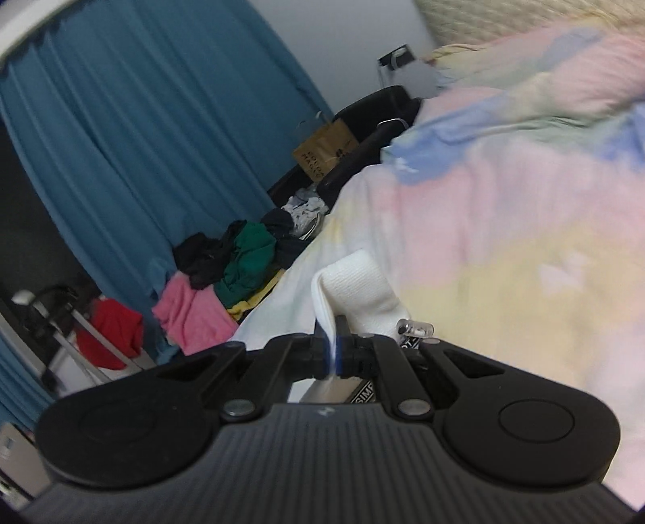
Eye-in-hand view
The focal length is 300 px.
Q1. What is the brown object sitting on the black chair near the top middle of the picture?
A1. It is a brown paper bag.

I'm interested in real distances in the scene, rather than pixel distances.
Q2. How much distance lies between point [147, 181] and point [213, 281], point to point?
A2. ~2.1 ft

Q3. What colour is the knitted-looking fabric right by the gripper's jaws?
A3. It is white.

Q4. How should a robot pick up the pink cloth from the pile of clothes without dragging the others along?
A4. Pinch one loose fold and lift slowly.

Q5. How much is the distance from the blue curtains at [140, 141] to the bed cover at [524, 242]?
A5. Roughly 5.0 ft.

